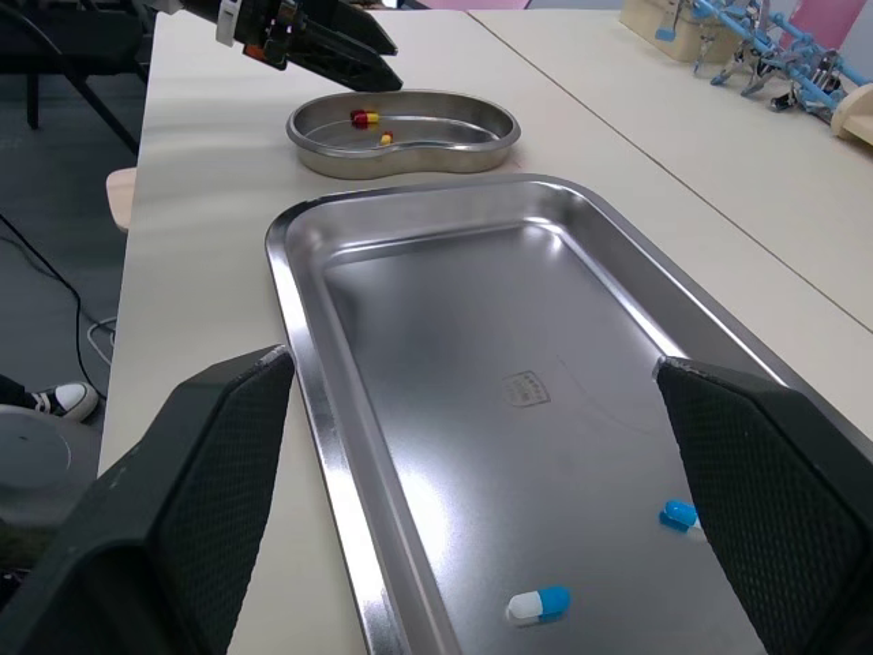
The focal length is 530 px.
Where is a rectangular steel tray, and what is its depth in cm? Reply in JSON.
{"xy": [483, 324], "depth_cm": 27.9}
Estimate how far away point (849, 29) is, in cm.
57.4
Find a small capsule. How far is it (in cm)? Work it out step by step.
Location: (540, 606)
Endpoints: (506, 613), (569, 600)
Size in the image = sqrt((569 - 506)^2 + (613 - 600)^2) = 64 px
True size: about 2.2 cm
Depth = focal length * true size / size in the image = 530 * 2.2 / 64 = 18.2 cm
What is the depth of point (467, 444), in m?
0.22
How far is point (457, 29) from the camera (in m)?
0.70
